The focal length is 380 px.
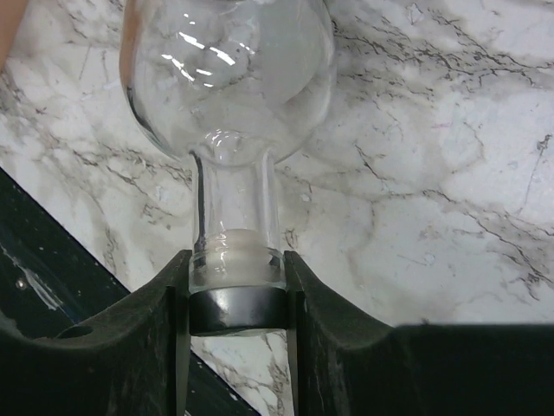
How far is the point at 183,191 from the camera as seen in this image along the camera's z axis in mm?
281

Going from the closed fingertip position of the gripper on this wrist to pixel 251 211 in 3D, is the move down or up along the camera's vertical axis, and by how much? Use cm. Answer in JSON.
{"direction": "up", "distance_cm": 1.9}

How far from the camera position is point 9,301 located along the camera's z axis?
1.180 feet

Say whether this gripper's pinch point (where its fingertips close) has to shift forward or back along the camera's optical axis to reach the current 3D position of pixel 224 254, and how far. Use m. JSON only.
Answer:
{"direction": "back", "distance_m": 0.025}

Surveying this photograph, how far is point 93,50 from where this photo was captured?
0.302 meters

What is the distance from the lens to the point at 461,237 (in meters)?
0.219

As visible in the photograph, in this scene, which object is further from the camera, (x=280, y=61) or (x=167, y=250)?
(x=167, y=250)

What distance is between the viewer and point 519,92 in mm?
204

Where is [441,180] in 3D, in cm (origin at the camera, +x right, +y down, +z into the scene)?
(9.4, -1.6, 22.0)

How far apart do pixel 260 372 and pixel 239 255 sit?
0.179 m

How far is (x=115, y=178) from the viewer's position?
30.4 cm

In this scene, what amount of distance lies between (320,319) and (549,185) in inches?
7.23

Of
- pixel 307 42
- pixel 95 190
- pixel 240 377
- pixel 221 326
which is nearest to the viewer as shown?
pixel 221 326

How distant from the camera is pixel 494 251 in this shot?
214 millimetres

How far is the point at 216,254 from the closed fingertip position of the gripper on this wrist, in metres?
0.026

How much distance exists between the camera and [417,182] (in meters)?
0.225

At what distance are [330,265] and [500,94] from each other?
0.446 ft

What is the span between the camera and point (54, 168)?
328mm

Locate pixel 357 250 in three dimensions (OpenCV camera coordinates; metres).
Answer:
(0.050, 0.027, 0.240)

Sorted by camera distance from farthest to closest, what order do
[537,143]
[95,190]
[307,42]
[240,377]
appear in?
[95,190] > [240,377] > [537,143] > [307,42]

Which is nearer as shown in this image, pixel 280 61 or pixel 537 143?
pixel 280 61

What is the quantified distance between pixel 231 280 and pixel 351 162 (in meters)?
0.142

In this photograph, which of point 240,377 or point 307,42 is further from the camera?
point 240,377

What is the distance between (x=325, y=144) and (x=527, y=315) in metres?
0.148

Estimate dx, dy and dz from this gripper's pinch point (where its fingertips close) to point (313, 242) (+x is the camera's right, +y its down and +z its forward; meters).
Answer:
(0.038, 0.003, 0.101)

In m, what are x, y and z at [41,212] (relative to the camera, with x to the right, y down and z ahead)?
(-0.221, 0.005, 0.339)

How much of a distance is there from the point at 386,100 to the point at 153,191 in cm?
18.1
